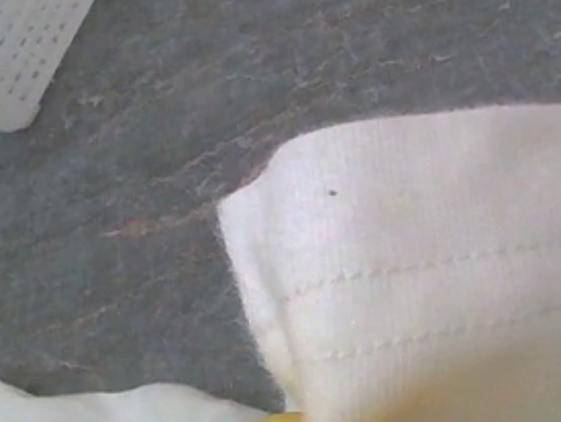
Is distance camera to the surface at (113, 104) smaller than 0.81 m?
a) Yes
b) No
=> a) Yes
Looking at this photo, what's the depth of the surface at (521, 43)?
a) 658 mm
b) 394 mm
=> b) 394 mm
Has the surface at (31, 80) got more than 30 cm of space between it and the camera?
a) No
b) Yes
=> b) Yes
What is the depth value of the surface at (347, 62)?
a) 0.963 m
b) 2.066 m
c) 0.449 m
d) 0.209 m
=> c) 0.449 m
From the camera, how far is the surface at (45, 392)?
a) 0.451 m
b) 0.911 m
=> a) 0.451 m
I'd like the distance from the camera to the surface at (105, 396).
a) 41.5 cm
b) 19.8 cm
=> a) 41.5 cm
